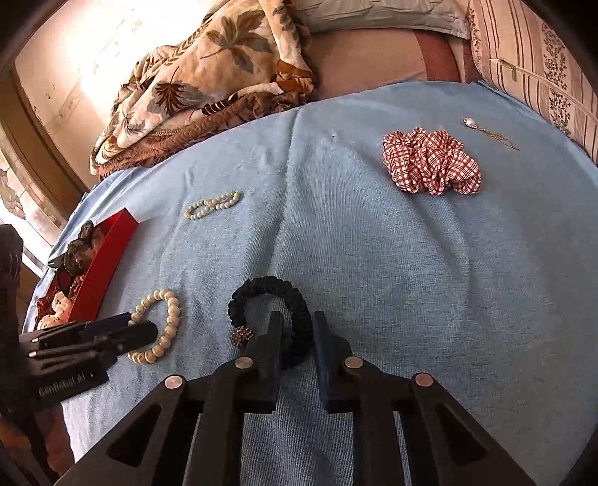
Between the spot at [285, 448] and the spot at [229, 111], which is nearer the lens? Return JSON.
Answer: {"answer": "spot at [285, 448]"}
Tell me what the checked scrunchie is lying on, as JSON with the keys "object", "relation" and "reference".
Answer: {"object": "checked scrunchie", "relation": "on", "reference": "blue cloth"}
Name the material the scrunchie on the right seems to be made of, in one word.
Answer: Fabric
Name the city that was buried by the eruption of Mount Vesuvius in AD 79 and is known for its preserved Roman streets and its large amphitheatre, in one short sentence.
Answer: The city was Pompeii.
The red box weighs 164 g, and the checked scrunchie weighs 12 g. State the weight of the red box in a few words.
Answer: It weighs 164 g.
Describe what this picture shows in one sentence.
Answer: A black gripper reaches over a blue-covered bed where hair ties, beaded bracelets and a red box are laid out, with blankets and pillows at the back.
